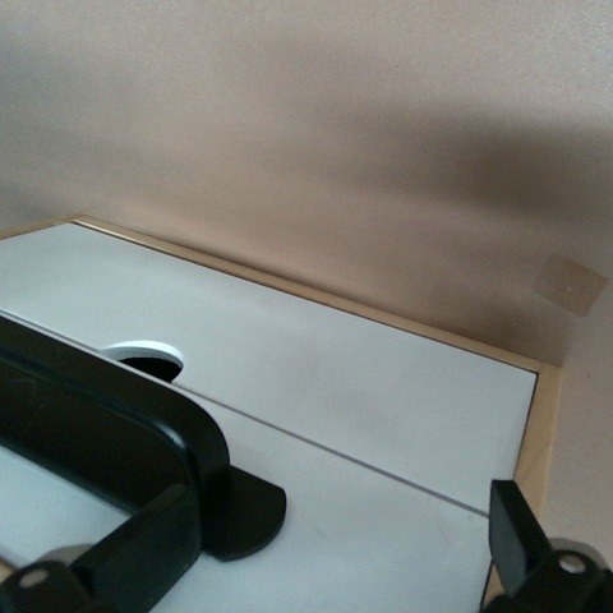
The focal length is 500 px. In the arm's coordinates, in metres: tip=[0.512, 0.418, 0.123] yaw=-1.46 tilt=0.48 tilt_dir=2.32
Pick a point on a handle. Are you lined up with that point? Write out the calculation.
Handle: at (84, 409)
Spot straight below the gripper: (421, 375)
Gap right in the picture: about -0.081 m
Gap up in the picture: about 0.028 m (measured in the arm's xy plane; from this camera angle, the point appears below the landing spot)
Picture right, in the arm's axes = (cos(yaw), sin(yaw)) = (cos(-1.46), sin(-1.46)) = (0.111, -0.994)
Picture up, in the arm's axes = (-sin(yaw), cos(yaw)) = (0.994, 0.111)
Move = gap right * picture right + gap up * picture up = -0.081 * (0.111, -0.994) + 0.028 * (0.994, 0.111) = (0.019, 0.084) m
Goal = tip + move = (0.512, 0.418) + (0.019, 0.084) = (0.531, 0.502) m
Distance to move = sqrt(0.019^2 + 0.084^2) = 0.086 m
Lined up (within 0.02 m)? 0.086 >= 0.02, so no
